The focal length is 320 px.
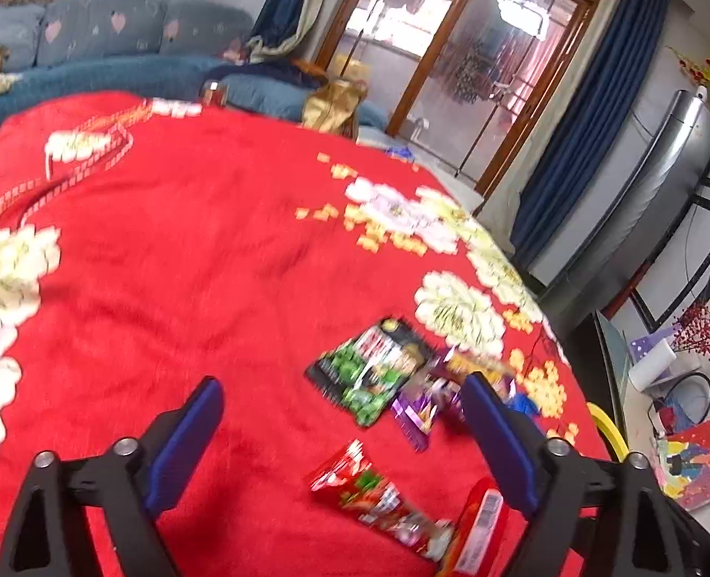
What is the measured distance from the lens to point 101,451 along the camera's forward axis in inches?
3.96

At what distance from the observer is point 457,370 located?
204 mm

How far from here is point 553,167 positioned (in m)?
1.530

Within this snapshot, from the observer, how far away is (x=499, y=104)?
72.48 inches

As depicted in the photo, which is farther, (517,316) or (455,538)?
(517,316)

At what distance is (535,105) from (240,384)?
7.611 feet

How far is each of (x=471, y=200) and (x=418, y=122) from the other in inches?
46.81

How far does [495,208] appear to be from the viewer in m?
1.853

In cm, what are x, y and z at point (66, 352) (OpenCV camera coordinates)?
(-15.8, 3.4, 12.2)

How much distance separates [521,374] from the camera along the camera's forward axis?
0.286m

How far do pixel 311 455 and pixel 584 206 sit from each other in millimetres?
2198

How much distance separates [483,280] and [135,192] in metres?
0.381

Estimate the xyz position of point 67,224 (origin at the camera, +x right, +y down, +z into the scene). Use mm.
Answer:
(-224, -52, 175)

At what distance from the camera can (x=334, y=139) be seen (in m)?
0.558

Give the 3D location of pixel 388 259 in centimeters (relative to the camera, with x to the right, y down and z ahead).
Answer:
(3.2, -2.8, 31.3)

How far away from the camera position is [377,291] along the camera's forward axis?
27.5 cm

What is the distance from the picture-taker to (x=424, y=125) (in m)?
2.152

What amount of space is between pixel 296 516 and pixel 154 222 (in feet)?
0.752

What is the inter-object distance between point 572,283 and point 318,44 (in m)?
2.463

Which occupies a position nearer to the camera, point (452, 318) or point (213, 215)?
point (213, 215)

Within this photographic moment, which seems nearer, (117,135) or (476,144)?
(117,135)

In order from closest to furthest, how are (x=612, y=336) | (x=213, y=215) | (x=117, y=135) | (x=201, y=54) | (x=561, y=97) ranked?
1. (x=213, y=215)
2. (x=117, y=135)
3. (x=612, y=336)
4. (x=561, y=97)
5. (x=201, y=54)

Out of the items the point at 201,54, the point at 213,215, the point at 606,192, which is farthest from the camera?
the point at 201,54
